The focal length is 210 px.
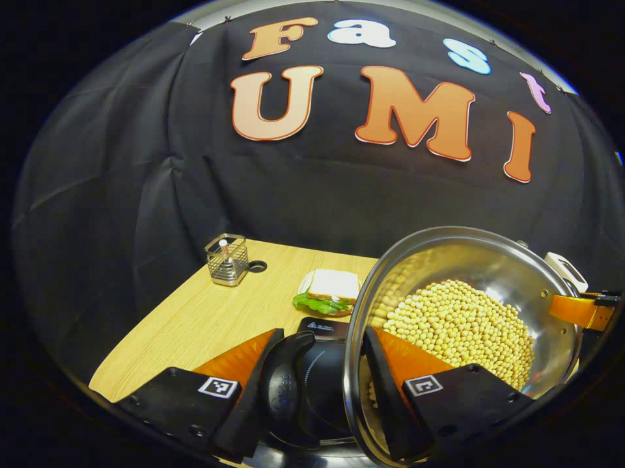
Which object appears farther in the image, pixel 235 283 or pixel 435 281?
pixel 235 283

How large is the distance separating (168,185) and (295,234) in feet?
1.681

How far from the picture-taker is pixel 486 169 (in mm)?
410

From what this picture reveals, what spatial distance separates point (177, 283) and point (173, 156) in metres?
0.541

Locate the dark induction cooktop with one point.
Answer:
(322,328)

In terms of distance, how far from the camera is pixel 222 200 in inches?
27.96

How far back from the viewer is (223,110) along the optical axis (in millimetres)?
525

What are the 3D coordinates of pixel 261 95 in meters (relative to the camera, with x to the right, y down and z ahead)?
(-0.159, -0.477, 0.480)

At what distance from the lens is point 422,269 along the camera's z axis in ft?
0.621

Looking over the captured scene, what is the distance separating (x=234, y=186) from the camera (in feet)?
2.176

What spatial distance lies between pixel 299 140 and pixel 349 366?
0.584m

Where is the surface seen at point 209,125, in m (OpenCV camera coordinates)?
(-0.363, -0.428, 0.560)

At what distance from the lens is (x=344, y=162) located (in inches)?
20.82

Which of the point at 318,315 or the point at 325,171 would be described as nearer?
the point at 318,315

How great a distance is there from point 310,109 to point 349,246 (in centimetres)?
49.3

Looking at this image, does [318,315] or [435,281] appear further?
[318,315]

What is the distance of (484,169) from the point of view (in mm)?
411

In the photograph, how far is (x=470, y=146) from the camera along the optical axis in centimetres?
39.6
